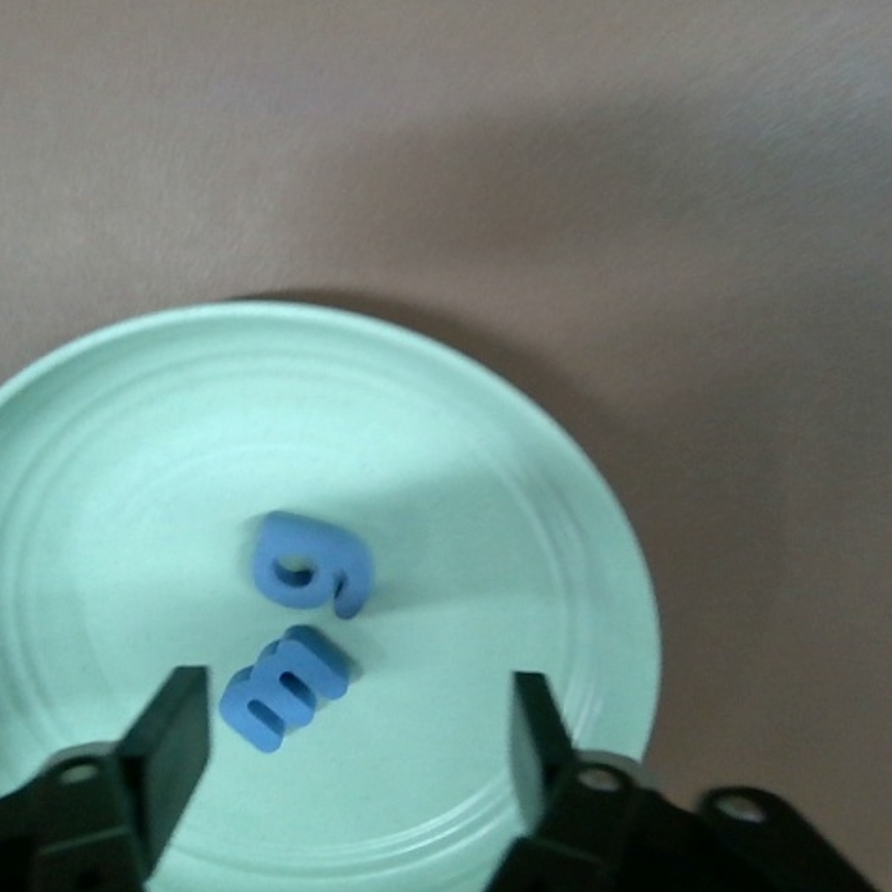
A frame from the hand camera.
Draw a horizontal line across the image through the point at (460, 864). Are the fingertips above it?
Yes.
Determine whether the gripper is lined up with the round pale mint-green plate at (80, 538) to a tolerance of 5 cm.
No
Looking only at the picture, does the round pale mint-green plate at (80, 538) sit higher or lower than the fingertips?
Higher.
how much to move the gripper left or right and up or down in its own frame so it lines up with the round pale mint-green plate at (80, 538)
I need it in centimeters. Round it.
Left 8 cm, up 3 cm.
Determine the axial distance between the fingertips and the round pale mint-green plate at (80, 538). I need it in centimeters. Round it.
Approx. 4 cm.
